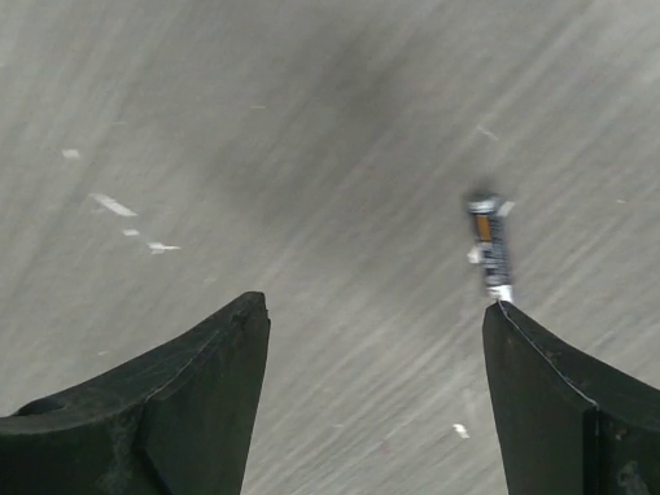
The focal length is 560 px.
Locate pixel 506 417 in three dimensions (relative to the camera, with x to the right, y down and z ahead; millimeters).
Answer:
(39, 38, 121)

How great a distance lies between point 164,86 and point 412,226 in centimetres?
10.5

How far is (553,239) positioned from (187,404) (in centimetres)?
14.7

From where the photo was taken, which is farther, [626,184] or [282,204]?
[282,204]

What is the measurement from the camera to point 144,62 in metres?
0.21

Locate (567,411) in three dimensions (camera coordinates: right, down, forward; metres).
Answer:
(0.036, 0.025, 0.081)

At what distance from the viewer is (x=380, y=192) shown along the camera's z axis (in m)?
0.20

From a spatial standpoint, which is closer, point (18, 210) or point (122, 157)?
point (122, 157)

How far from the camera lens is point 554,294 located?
0.663 feet

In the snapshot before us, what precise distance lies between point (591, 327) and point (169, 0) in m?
0.19

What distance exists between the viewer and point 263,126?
20.7 cm

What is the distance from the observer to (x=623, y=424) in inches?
2.52

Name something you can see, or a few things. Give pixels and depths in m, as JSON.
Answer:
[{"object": "table", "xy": [374, 311], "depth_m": 0.224}]

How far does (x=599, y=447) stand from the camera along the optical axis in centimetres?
6.9

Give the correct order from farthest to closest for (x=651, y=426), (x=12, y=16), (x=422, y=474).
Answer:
(x=422, y=474) > (x=12, y=16) > (x=651, y=426)

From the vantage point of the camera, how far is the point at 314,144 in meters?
0.20

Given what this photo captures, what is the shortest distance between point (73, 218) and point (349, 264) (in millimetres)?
118

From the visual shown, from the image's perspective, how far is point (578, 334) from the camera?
0.673 ft
